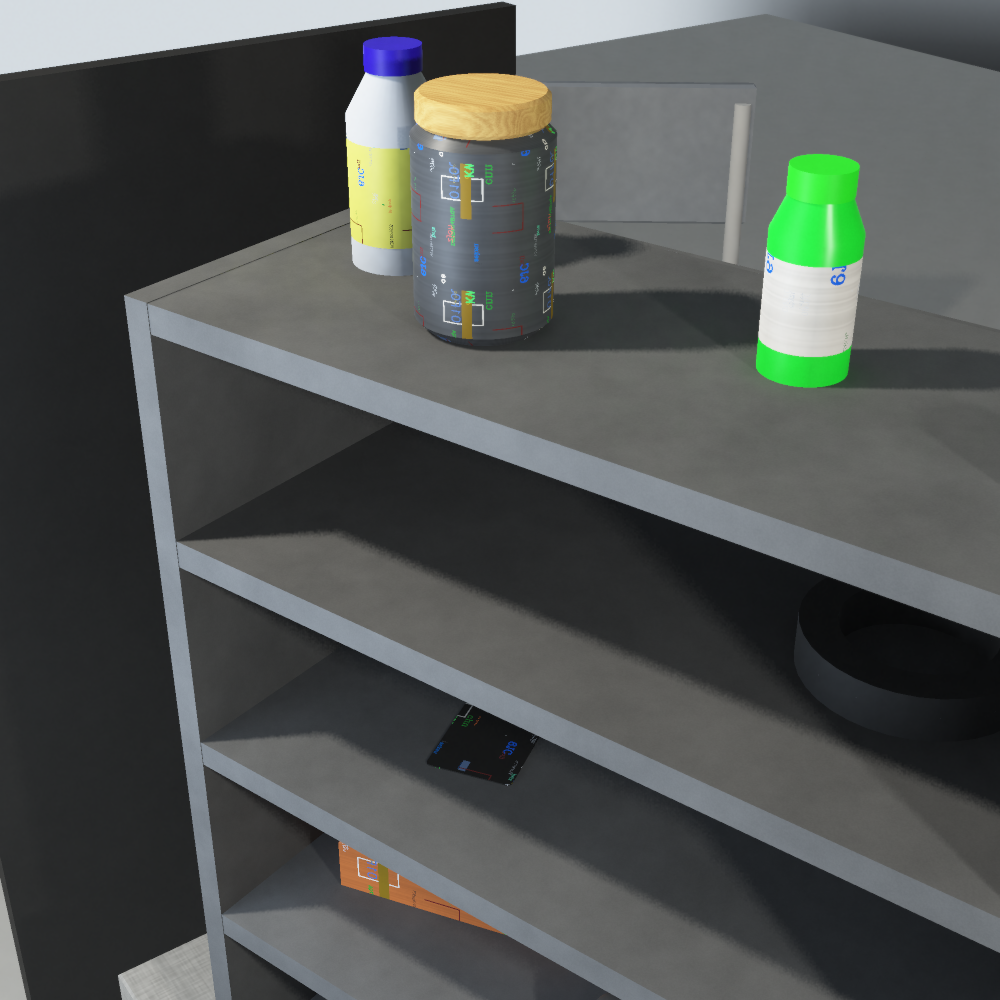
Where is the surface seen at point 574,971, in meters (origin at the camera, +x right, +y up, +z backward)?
(0.038, -0.241, -0.768)

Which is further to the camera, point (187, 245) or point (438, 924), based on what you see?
point (187, 245)

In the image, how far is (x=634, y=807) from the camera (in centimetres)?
85.3

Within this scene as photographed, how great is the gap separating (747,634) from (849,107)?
16.803ft

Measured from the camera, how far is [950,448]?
62.7 cm

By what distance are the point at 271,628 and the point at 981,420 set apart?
0.458 meters

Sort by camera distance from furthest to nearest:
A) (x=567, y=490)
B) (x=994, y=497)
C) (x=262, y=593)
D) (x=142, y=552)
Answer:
(x=142, y=552) → (x=567, y=490) → (x=262, y=593) → (x=994, y=497)

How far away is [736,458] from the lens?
619 mm

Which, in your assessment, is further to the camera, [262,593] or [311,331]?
[262,593]

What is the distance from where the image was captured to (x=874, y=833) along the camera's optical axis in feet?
2.065

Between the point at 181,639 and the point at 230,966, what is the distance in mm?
263

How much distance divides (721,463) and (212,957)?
577 mm

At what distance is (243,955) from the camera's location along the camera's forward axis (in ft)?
3.301

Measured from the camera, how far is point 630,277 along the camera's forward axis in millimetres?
796

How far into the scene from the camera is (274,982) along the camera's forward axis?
1.046m

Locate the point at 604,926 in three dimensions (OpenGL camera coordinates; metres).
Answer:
(0.054, -0.220, -0.774)

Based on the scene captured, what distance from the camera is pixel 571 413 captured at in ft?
2.148
